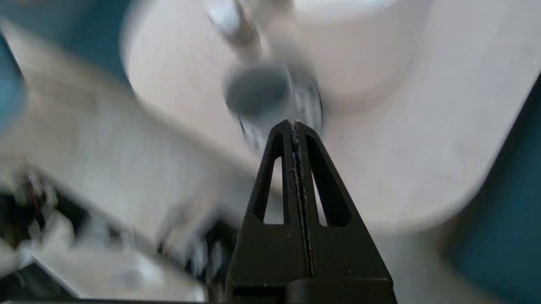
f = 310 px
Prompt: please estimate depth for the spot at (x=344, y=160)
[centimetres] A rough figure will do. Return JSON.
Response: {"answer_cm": 45}

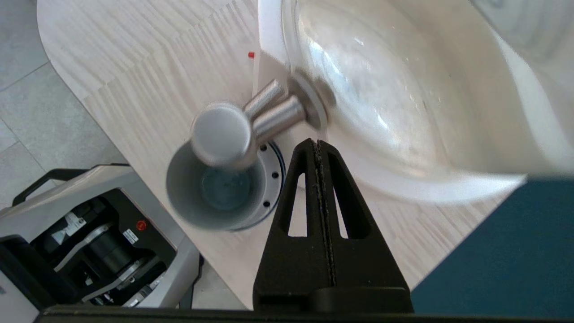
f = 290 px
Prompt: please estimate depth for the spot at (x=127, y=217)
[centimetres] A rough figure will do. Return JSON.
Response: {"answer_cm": 92}

